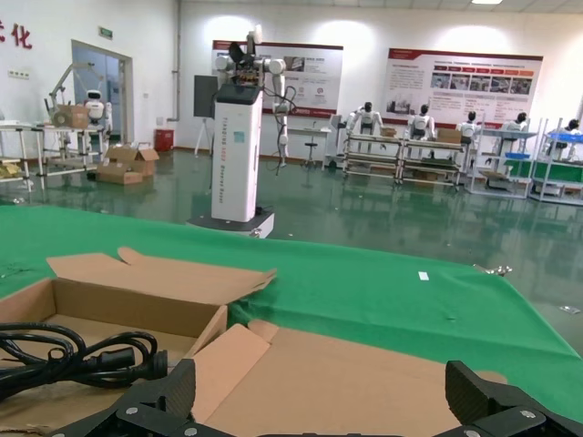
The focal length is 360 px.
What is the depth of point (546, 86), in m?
5.826
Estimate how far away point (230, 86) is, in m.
2.565
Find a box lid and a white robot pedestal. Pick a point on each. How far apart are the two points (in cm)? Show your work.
Box lid: pixel (187, 281), depth ≈ 57.0 cm
White robot pedestal: pixel (233, 214), depth ≈ 264.6 cm
Gap in the image plane ≈ 30.8 cm
Depth gap = 264.6 − 57.0 = 207.6 cm
Distance = √(gap in the image plane² + depth gap²) = √(30.8² + 207.6²) = 209.9 cm
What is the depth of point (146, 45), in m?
6.238
